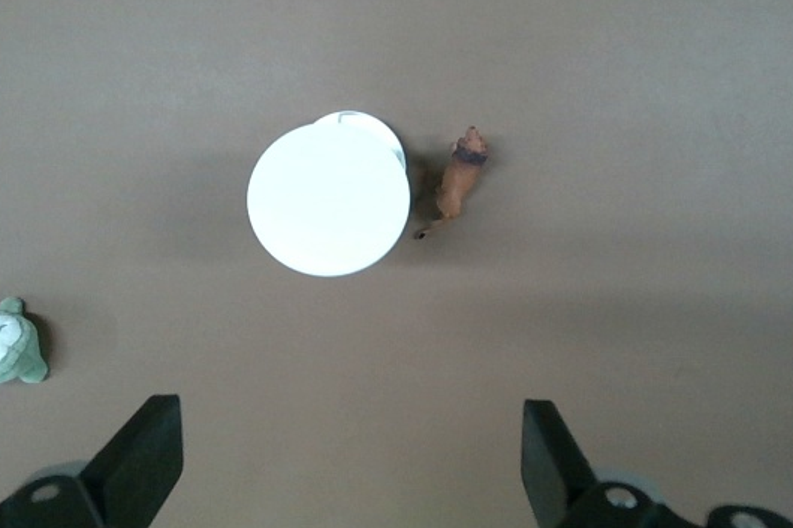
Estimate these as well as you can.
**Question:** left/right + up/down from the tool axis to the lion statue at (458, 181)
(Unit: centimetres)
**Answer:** right by 7.8 cm, up by 5.8 cm

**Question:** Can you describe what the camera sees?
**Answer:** The camera looks down on a plain grey-brown surface with a bright white round object and a small brown animal figure beside it. Part of a pale green, soft-looking item shows at the left edge. Two dark gripper fingers reach in from the bottom corners.

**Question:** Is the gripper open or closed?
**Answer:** The gripper is open, with its two jaws spread wide apart.

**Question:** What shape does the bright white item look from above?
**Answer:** Round, like a circle

